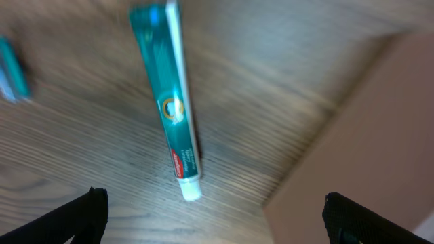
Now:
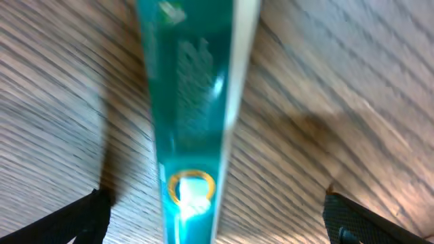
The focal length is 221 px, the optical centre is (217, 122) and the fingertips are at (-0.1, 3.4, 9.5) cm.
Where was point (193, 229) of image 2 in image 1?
[179, 131]
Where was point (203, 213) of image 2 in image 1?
[181, 121]
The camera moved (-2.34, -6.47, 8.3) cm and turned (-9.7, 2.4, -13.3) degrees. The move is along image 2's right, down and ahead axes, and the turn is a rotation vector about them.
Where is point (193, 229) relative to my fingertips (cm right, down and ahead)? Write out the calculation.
Same point in image 1: (179, 131)
Lens distortion: small
With the camera's turn undone = (179, 131) rotated by (9.7, -2.4, 13.3) degrees = (172, 83)
Parallax in y = 83 - 229 = -146 px
Pixels from centre = 83 - 122 = -39 px
Depth = (focal length * move down - pixels from centre * move ahead) / parallax = (221 * (-6.47) - (-39) * 8.3) / (-146) = (-1429.87 - (-323.7)) / (-146) = -1106.17 / (-146) = 7.6 cm
Right of the camera = (x - centre x) * depth / focal length = (193 - 217) * 7.6 / 221 = -0.8 cm
Down from the camera = (y - centre y) * depth / focal length = (229 - 122) * 7.6 / 221 = 3.7 cm
From the fingertips = (right, down, depth) - fingertips = (-0.8, 3.7, 7.6) - (-0.1, 3.4, 9.5) = (-0.7, 0.3, -1.9) cm
Is that point where the fingertips would close? yes
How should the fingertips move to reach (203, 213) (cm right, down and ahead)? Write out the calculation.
Same point in image 1: (181, 121)
Lens distortion: small
With the camera's turn undone = (181, 121) rotated by (9.7, -2.4, 13.3) degrees = (176, 74)
Parallax in y = 74 - 213 = -139 px
Pixels from centre = 74 - 122 = -48 px
Depth = (focal length * move down - pixels from centre * move ahead) / parallax = (221 * (-6.47) - (-48) * 8.3) / (-139) = (-1429.87 - (-398.4)) / (-139) = -1031.47 / (-139) = 7.4 cm
Right of the camera = (x - centre x) * depth / focal length = (203 - 217) * 7.4 / 221 = -0.5 cm
Down from the camera = (y - centre y) * depth / focal length = (213 - 122) * 7.4 / 221 = 3.0 cm
From the fingertips = (right, down, depth) - fingertips = (-0.5, 3.0, 7.4) - (-0.1, 3.4, 9.5) = (-0.4, -0.4, -2.1) cm
Is that point where the fingertips would close? maybe
